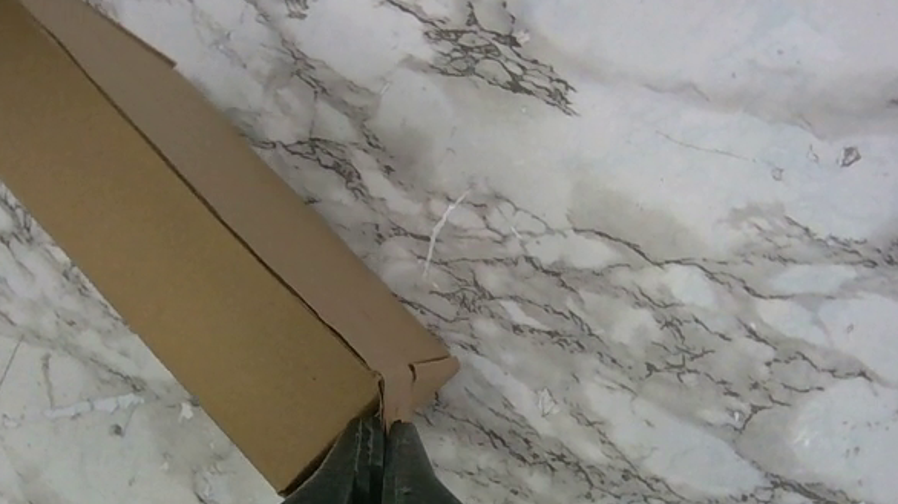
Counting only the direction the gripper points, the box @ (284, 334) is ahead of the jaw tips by 3.7 cm.
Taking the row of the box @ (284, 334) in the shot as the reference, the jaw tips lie below it.
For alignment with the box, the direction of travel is left.
